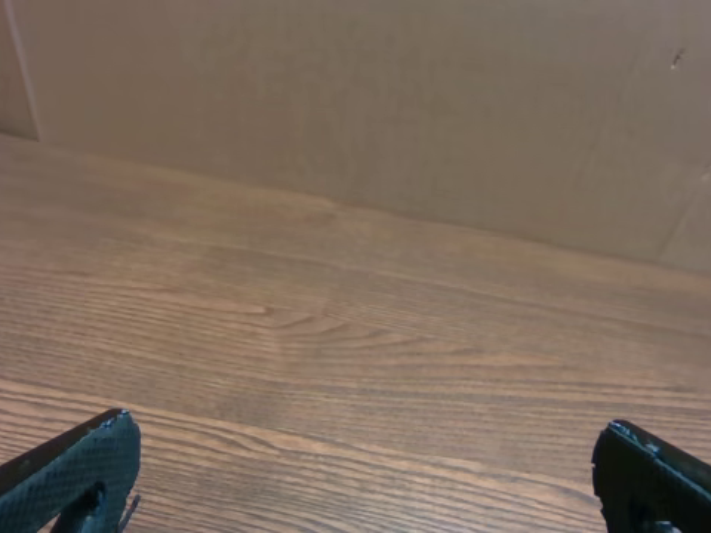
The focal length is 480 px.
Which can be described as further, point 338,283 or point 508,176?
point 508,176

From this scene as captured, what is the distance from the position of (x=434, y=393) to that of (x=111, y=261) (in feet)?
0.964

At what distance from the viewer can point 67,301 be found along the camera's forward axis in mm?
367

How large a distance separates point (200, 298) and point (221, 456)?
0.156 m

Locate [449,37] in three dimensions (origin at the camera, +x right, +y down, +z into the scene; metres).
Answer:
(0.099, -0.241, 0.502)

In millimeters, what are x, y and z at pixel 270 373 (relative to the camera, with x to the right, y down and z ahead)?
(-59, 75, 339)

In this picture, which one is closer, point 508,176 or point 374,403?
point 374,403

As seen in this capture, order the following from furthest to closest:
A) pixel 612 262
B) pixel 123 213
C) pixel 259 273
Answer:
pixel 612 262
pixel 123 213
pixel 259 273

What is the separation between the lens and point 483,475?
0.962 ft

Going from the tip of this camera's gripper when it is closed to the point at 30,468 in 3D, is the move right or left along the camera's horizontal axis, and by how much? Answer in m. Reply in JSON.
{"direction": "left", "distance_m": 0.048}

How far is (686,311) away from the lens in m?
0.524

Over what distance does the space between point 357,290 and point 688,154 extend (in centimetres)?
42.6

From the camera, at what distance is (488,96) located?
20.91 inches

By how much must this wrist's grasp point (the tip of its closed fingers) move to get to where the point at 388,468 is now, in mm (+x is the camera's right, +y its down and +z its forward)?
(18, 87, 192)

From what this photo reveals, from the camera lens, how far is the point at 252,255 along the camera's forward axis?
0.471 m

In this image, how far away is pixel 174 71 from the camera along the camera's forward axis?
0.550 meters

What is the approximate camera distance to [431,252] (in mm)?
542

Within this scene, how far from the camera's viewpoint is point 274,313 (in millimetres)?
398

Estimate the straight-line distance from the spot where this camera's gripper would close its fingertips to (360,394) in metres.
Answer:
0.247

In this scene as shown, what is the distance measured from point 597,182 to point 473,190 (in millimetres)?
149

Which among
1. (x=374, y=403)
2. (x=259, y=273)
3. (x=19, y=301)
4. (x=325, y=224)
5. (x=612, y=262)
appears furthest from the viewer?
(x=612, y=262)

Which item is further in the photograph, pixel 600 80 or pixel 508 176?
pixel 508 176

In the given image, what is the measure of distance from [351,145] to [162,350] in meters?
0.339

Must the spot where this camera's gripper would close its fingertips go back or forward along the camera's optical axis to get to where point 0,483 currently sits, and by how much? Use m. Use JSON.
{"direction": "back", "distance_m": 0.030}

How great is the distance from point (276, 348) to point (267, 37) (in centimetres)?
34.8

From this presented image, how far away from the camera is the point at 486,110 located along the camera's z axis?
53.8 cm

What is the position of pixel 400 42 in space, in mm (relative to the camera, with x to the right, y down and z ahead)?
(48, -238, 508)
